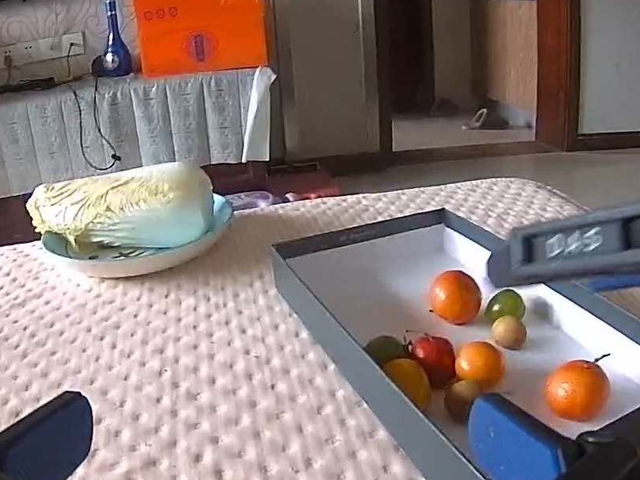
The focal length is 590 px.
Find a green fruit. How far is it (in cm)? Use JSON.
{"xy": [506, 305], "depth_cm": 40.2}
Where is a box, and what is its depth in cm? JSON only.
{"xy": [197, 8], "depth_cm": 172.2}
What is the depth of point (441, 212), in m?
0.540
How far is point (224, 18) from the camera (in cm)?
174.7
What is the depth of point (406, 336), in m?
0.420
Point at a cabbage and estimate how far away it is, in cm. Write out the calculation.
Location: (162, 205)
Edge pixels: (115, 172), (127, 247)
Span in pixels = sqrt((127 - 115)^2 + (247 - 172)^2) = 76 px
Physical span ≈ 7.7 cm
Distance from the camera = focal length * physical span / span in pixels = 590 * 7.7 / 76 = 59.8 cm
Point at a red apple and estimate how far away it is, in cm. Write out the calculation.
Location: (431, 351)
Edge pixels: (421, 335), (452, 380)
Span in pixels = sqrt((452 - 421)^2 + (380 - 335)^2) = 55 px
Physical span ≈ 3.5 cm
Distance from the camera = focal length * physical span / span in pixels = 590 * 3.5 / 55 = 37.5 cm
